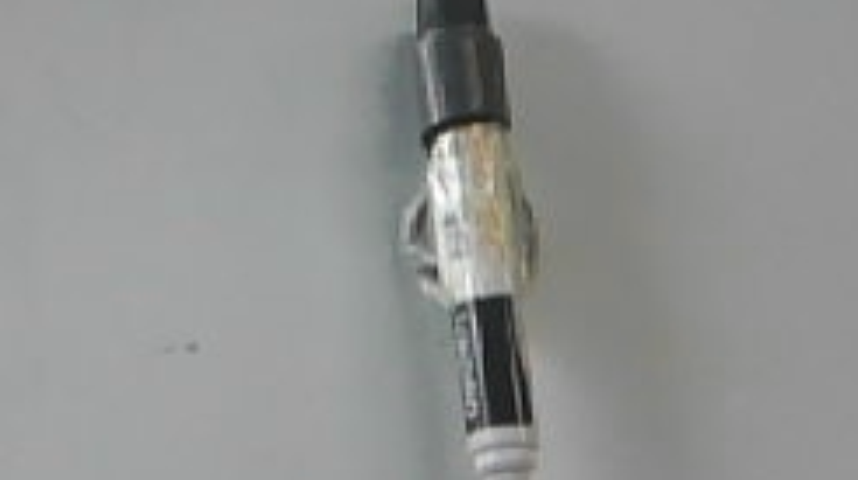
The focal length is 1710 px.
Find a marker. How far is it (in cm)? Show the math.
Position in the image: (474, 201)
Edges: (438, 271), (529, 264)
Span in the image = √((529 - 438)² + (271 - 264)²) = 91 px
Actual span ≈ 2.0 cm
Depth = focal length · actual span / span in the image = 1710 · 2.0 / 91 = 37.6 cm
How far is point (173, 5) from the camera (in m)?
0.404
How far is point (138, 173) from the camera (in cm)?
39.5
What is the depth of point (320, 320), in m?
0.387
